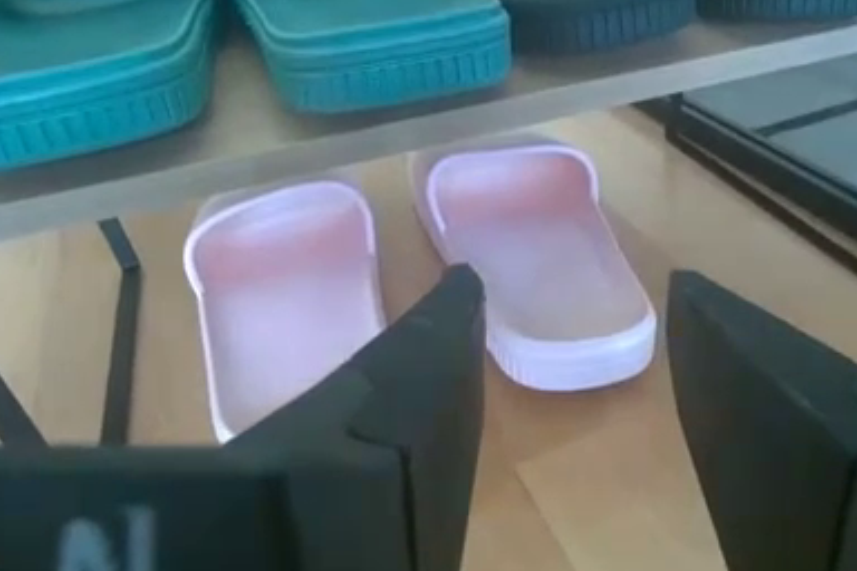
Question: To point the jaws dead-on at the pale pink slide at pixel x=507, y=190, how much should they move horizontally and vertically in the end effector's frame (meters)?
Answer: 0.009 m to the left / 0.098 m down

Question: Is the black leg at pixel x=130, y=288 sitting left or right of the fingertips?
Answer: left

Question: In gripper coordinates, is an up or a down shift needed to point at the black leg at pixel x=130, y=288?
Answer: down

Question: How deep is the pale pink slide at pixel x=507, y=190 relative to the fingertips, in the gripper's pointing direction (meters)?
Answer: 0.328 m

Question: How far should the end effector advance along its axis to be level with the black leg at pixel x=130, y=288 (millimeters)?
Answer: 275 mm

